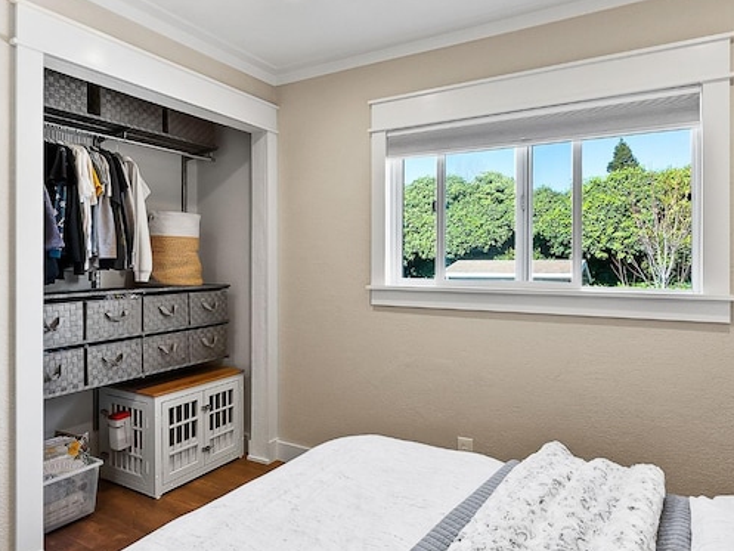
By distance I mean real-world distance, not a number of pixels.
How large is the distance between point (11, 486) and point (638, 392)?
8.77 feet

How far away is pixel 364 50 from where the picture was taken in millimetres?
3006

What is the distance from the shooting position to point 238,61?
122 inches

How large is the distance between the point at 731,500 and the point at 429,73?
7.72 ft

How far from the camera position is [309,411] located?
3305 millimetres

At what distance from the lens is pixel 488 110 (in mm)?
2674

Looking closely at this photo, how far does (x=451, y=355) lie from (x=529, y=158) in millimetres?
1129

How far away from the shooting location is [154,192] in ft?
11.7

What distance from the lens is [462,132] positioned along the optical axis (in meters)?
2.83

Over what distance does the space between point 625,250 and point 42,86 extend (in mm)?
2708

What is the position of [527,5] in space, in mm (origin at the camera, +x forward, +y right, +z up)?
(2477, 775, 1300)

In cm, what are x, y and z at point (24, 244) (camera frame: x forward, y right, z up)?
(210, -138, 13)

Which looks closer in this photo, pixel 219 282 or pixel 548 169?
pixel 548 169

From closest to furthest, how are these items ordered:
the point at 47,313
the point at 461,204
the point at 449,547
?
the point at 449,547 → the point at 47,313 → the point at 461,204

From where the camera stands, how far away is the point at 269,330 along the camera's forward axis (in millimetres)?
3405

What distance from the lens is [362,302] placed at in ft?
10.2

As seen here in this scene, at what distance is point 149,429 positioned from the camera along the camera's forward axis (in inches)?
116

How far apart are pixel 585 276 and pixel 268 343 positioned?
197cm

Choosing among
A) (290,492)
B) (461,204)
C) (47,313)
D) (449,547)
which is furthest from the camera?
(461,204)

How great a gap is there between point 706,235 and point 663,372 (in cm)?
62

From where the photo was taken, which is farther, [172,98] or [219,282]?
[219,282]

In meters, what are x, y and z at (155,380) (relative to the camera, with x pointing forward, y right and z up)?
(3.30, -1.33, -0.66)

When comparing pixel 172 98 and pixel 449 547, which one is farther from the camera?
pixel 172 98
